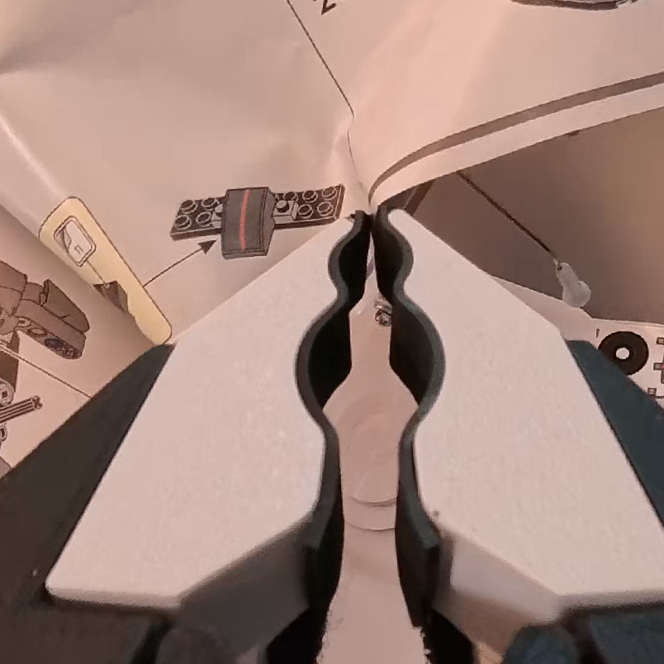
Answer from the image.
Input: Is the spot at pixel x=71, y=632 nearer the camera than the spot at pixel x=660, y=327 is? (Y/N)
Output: Y.
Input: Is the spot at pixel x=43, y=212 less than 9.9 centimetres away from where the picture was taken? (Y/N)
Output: N.
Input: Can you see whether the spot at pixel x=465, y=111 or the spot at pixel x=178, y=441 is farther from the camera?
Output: spot at pixel x=465, y=111
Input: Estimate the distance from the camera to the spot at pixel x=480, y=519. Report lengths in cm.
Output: 7.1
